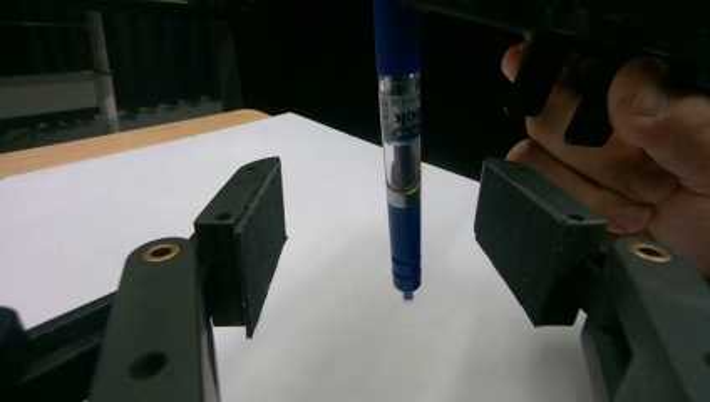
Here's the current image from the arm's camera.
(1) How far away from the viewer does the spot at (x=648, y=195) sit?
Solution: 13 centimeters
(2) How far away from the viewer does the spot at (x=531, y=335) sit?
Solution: 26 centimeters
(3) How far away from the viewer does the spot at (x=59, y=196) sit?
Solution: 32 centimeters
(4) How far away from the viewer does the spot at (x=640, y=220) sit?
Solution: 14 centimeters
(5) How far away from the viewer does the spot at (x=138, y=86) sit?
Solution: 206 centimeters
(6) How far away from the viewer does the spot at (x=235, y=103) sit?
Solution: 147 centimeters
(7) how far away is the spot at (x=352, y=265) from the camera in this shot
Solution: 31 centimeters
